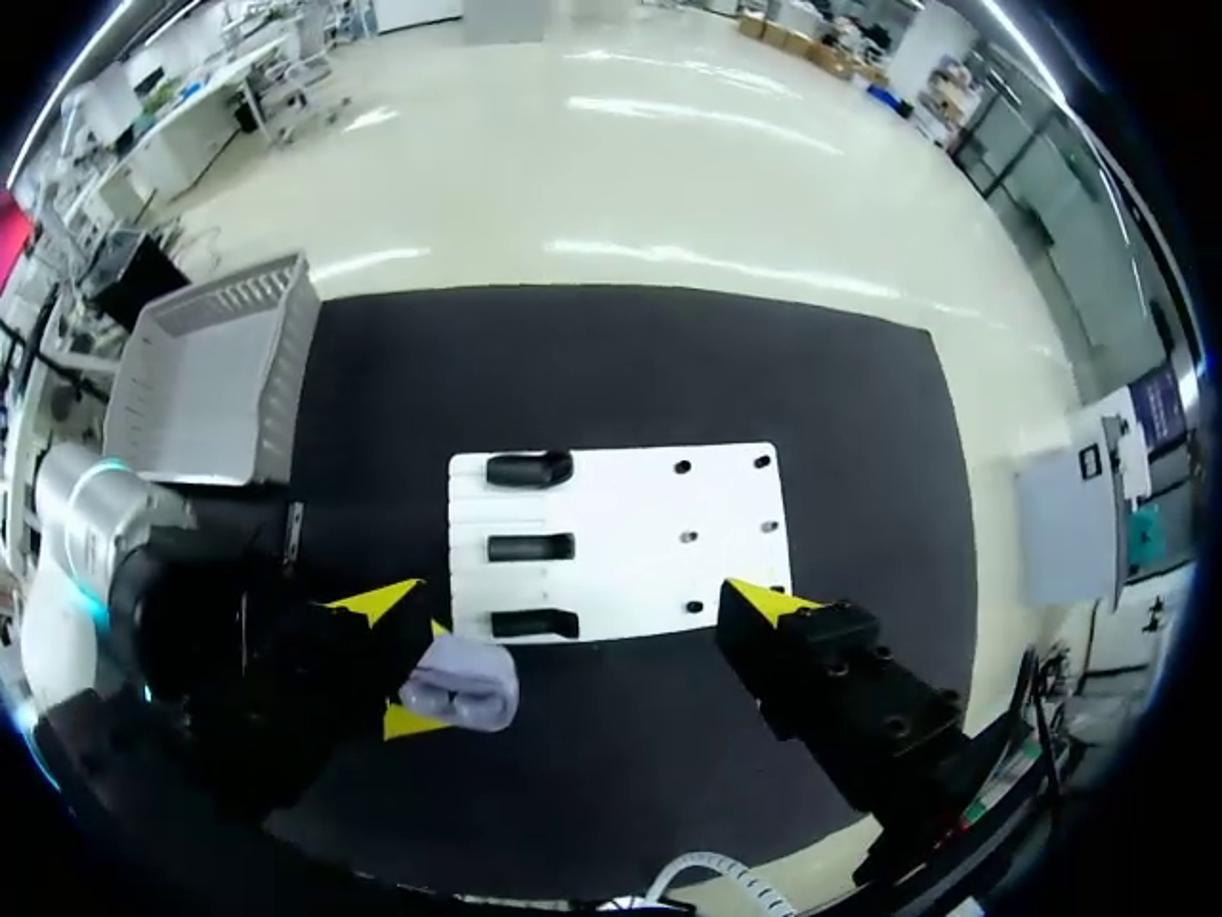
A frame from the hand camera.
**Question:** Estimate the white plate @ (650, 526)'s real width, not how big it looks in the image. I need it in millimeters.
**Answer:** Probably around 159 mm.

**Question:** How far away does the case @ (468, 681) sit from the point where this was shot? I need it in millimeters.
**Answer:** About 133 mm from the camera.

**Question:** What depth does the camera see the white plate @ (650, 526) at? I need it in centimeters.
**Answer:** Looks like 32.8 cm.

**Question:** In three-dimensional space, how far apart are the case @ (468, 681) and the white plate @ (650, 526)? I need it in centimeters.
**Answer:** That's roughly 21.9 cm.

